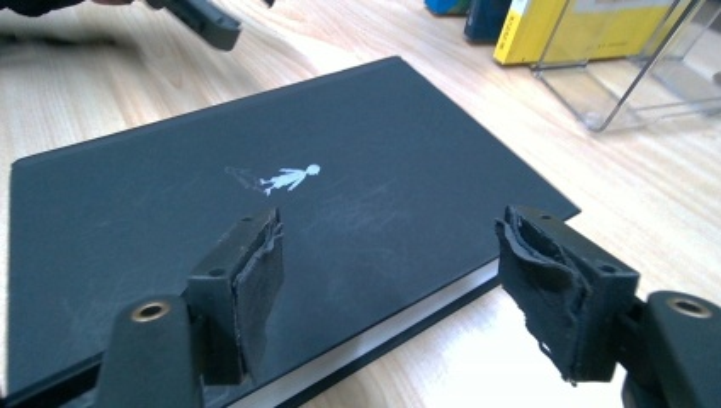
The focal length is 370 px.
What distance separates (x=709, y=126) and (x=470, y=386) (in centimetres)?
27.3

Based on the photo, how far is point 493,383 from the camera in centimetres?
15.0

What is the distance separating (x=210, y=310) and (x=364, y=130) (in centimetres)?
13.9

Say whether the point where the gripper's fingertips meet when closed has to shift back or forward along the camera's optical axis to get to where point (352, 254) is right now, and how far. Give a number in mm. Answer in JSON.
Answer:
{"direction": "forward", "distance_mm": 30}

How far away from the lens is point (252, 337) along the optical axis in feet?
0.240

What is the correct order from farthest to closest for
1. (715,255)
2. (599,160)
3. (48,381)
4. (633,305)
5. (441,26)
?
(441,26)
(599,160)
(715,255)
(48,381)
(633,305)

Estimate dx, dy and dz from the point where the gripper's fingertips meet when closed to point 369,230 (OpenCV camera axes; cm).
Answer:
(-0.5, 0.4, 3.7)

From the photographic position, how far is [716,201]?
8.61 inches

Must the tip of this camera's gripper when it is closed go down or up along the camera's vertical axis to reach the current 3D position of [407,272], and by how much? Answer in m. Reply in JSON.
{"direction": "down", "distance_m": 0.019}

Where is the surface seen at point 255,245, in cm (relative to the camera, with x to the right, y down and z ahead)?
(-2.3, 0.9, 8.0)

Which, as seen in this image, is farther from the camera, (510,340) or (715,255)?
(715,255)

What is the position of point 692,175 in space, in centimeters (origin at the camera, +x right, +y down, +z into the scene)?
(21.1, -1.8, 23.2)

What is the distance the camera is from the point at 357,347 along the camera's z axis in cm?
14.2

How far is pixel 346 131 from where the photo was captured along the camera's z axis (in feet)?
0.614

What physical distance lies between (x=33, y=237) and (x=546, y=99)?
12.40 inches

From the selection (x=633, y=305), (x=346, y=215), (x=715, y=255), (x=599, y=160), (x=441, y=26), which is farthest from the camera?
(x=441, y=26)

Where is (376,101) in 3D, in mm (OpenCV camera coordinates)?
(9, -57, 205)

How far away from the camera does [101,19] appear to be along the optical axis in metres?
0.328

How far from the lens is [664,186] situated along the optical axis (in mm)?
225

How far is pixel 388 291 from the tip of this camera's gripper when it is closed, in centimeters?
3.3

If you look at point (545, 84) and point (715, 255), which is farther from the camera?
point (545, 84)

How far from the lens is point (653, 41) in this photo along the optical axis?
30.7cm

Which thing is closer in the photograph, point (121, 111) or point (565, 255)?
point (565, 255)

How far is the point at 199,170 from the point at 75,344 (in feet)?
0.261

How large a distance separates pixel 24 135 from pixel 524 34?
350 mm

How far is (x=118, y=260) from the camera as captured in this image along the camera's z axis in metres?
0.136

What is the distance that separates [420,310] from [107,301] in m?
0.118
